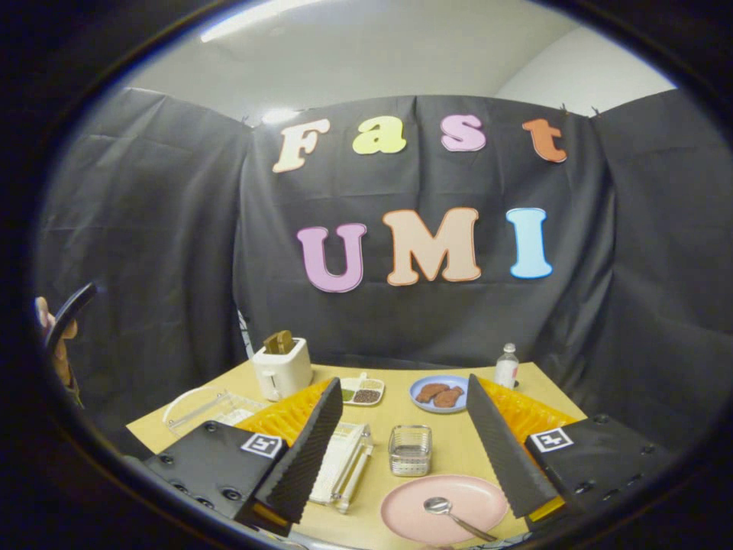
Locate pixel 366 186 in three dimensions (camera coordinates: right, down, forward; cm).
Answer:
(-0.9, -41.5, 97.2)

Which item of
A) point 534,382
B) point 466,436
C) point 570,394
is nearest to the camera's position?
point 466,436

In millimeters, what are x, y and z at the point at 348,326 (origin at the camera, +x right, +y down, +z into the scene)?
(-80, 247, 1034)

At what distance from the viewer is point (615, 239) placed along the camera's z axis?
612 mm

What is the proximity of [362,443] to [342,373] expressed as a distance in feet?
1.384

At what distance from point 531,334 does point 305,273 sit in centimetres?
96.0

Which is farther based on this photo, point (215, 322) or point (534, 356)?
point (215, 322)

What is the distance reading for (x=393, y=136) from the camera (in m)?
0.933

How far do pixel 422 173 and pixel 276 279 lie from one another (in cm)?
80.6

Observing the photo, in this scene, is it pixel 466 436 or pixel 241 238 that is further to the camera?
pixel 241 238

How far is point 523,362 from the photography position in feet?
2.524

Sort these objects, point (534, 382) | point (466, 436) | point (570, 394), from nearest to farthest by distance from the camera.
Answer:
1. point (466, 436)
2. point (534, 382)
3. point (570, 394)

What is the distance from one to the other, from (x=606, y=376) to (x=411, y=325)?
90.7 cm

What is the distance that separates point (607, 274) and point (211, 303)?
1.647m

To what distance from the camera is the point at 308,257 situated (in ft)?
3.426

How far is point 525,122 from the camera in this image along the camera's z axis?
0.734 meters

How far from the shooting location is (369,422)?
1.745 feet

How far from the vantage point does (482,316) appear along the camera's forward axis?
853 mm

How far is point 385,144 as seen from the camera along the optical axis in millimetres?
946

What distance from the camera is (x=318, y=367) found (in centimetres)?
90.3

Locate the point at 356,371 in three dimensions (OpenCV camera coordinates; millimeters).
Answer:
(-47, 399, 847)

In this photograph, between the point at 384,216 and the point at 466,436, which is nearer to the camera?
the point at 466,436

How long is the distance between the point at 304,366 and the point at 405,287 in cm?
49.6
